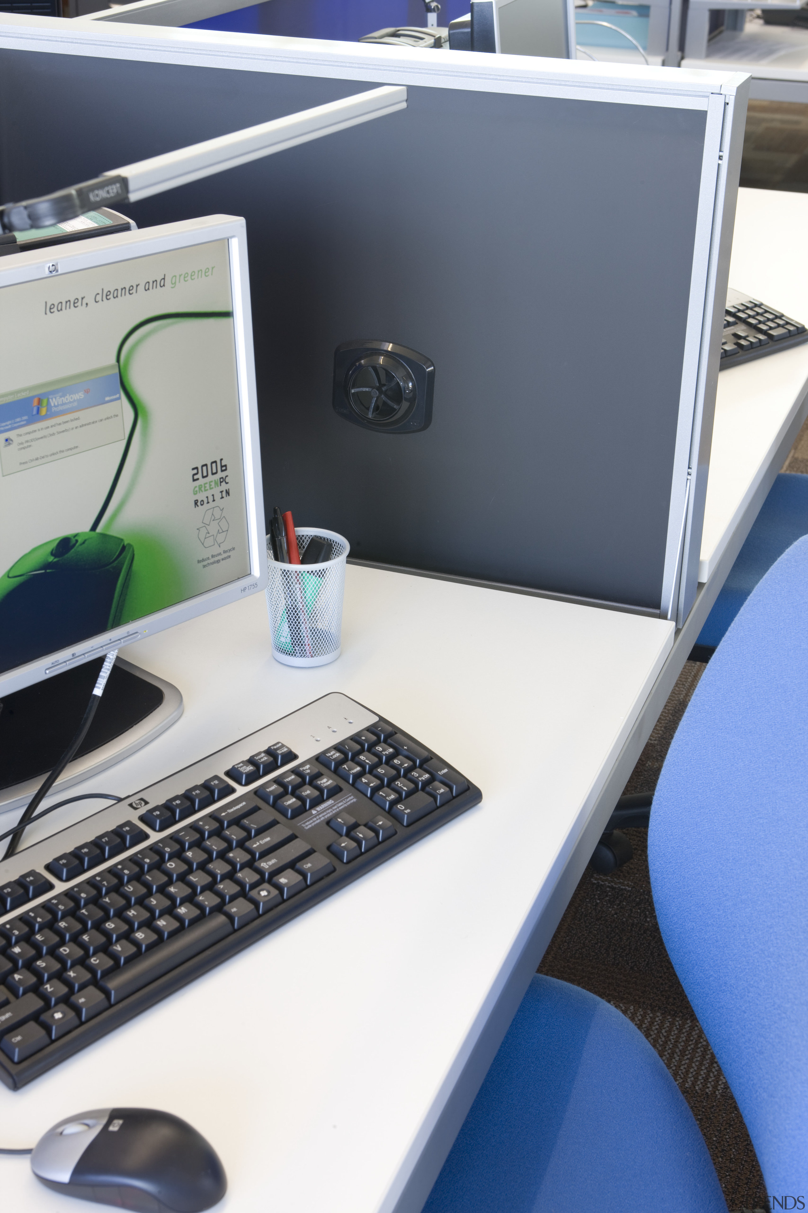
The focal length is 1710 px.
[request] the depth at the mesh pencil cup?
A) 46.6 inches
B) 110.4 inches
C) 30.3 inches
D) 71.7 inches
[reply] A
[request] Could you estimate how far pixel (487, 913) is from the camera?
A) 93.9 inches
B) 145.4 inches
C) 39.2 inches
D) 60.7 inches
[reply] C
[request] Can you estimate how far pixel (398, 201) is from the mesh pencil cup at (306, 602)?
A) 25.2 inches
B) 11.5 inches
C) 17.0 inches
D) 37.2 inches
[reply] B
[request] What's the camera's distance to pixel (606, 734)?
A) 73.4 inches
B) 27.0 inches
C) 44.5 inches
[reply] C
